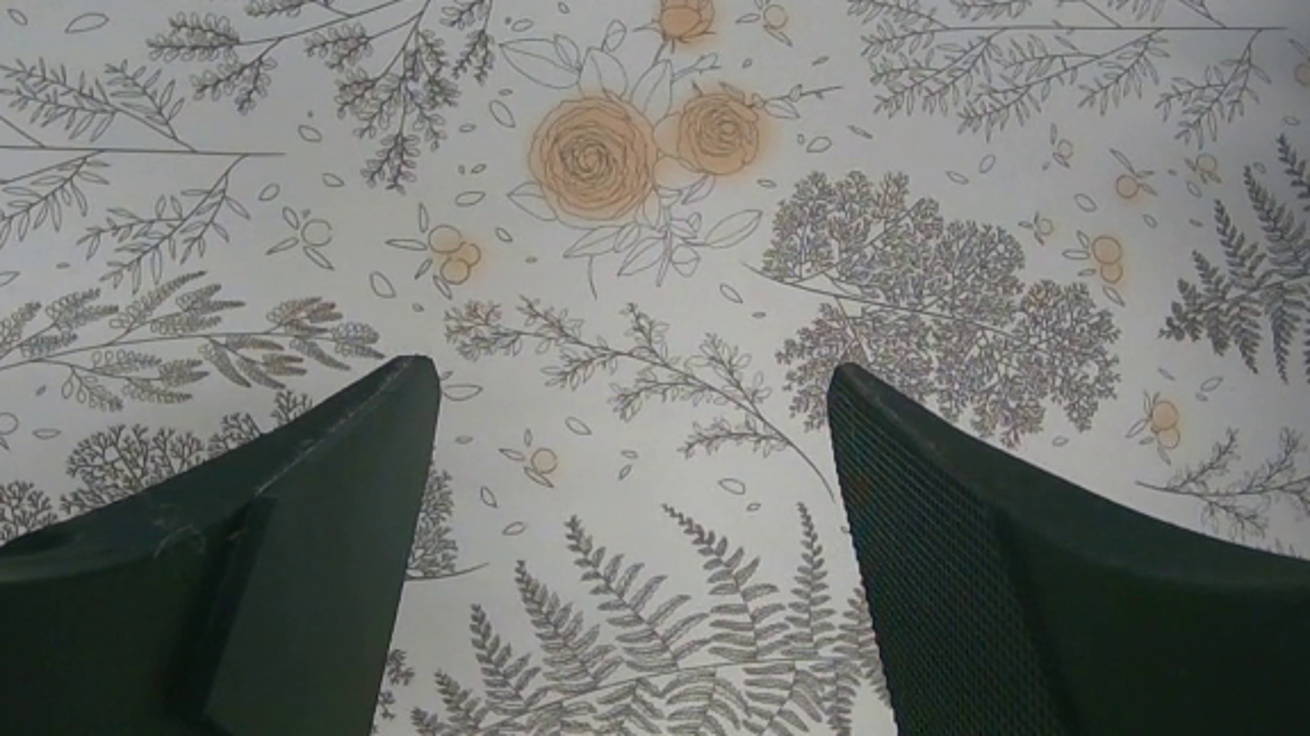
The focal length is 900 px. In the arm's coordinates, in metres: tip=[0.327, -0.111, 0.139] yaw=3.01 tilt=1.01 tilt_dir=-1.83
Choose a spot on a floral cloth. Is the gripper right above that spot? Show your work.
Floral cloth: pixel (643, 71)
Where the gripper would land: (548, 381)
Offset right in the picture ~ 0.028 m
Offset up in the picture ~ 0.096 m
Picture right, in the arm's axes = (cos(yaw), sin(yaw)) = (cos(3.01), sin(3.01)) = (-0.991, 0.131)
Picture up, in the arm's axes = (-sin(yaw), cos(yaw)) = (-0.131, -0.991)
Move = offset right * picture right + offset up * picture up = 0.028 * (-0.991, 0.131) + 0.096 * (-0.131, -0.991) = (-0.040, -0.091) m
Goal = tip + move = (0.327, -0.111) + (-0.040, -0.091) = (0.287, -0.202) m
Distance to move = sqrt((-0.040)**2 + (-0.091)**2) = 0.099 m
Lined up (within 0.02 m)? 0.099 >= 0.02, so no
